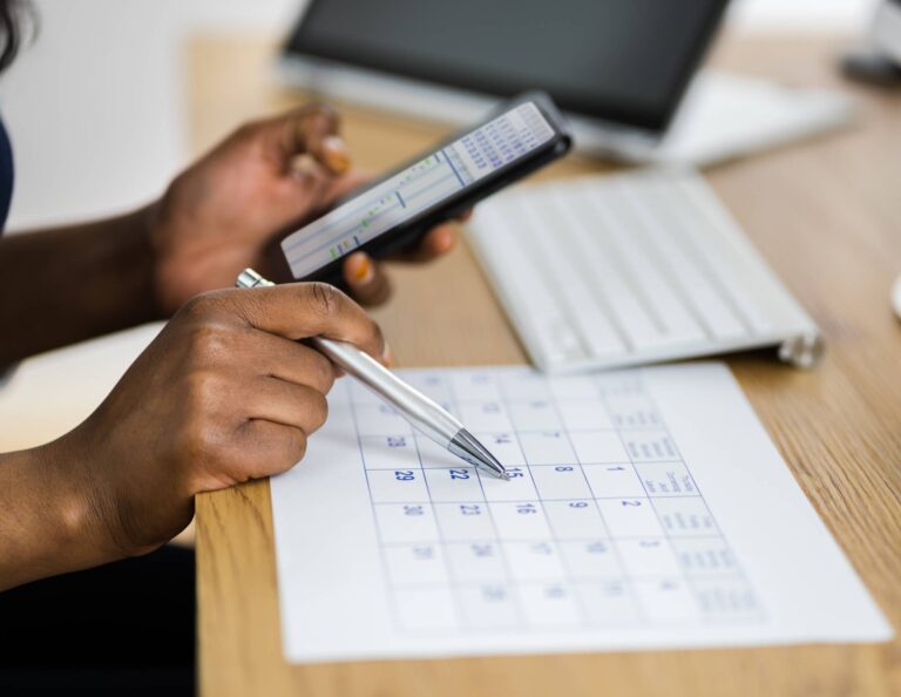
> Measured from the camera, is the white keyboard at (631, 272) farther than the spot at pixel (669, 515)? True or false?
true
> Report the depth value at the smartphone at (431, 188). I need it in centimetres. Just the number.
76.9
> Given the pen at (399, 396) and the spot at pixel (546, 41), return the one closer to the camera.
pen at (399, 396)
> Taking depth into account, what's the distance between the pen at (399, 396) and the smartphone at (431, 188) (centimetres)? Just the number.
12.0
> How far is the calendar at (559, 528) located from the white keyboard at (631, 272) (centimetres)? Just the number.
23.4
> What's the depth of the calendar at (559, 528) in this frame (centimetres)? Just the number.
65.5
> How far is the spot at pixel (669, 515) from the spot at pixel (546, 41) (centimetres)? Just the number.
47.2
